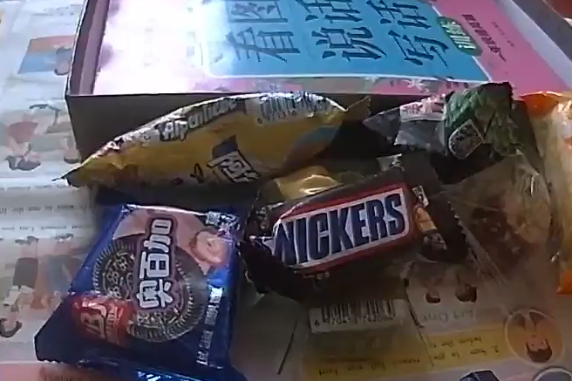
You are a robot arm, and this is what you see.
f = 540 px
The vertical direction in the picture that takes the blue cookie packet to the yellow candy bag located at (234,139) is up.
To sit at the horizontal centre of the frame, the blue cookie packet should move right.
To reach the blue cookie packet, the yellow candy bag located at (234,139) would have to move horizontally in the image, toward the left.
